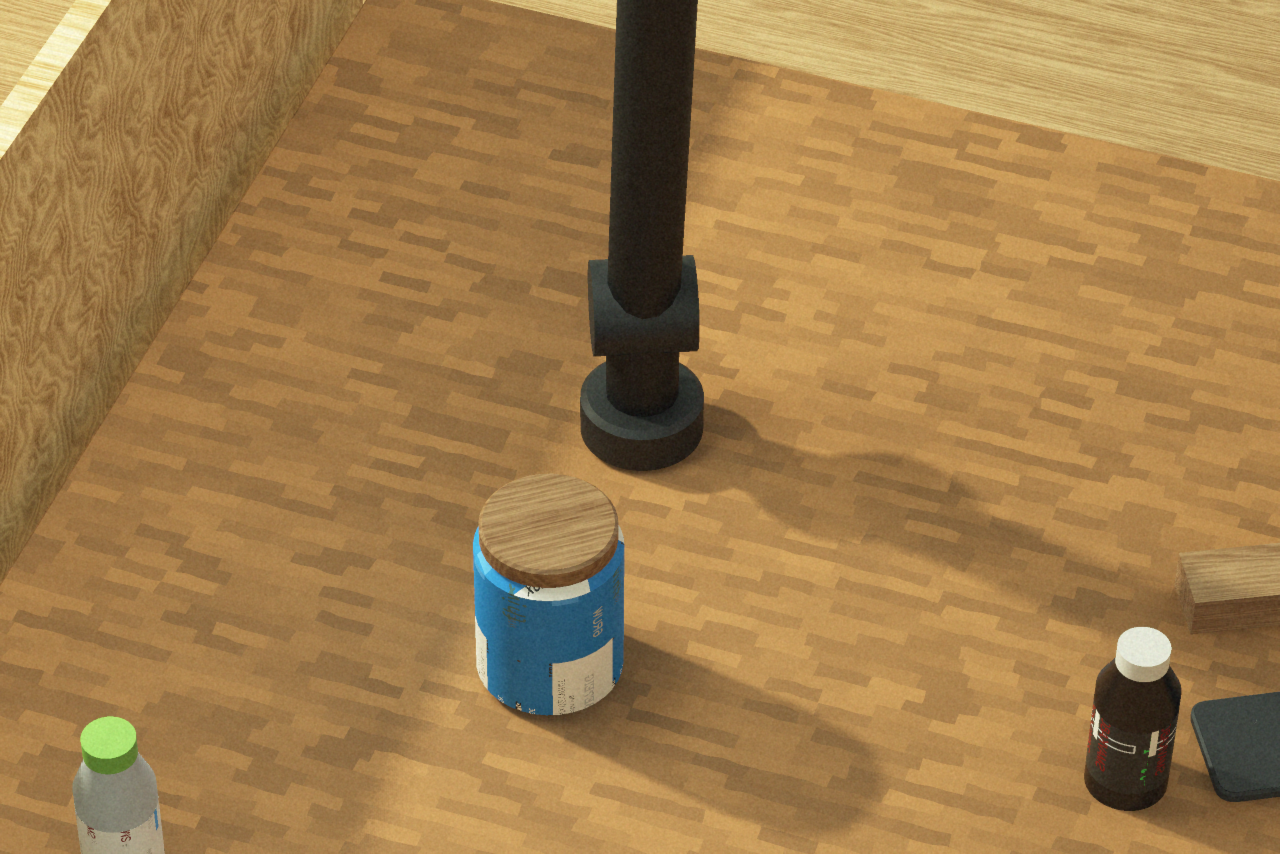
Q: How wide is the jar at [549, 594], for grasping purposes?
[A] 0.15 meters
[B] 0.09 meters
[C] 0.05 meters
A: B
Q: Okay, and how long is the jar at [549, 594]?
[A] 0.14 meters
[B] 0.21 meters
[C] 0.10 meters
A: A
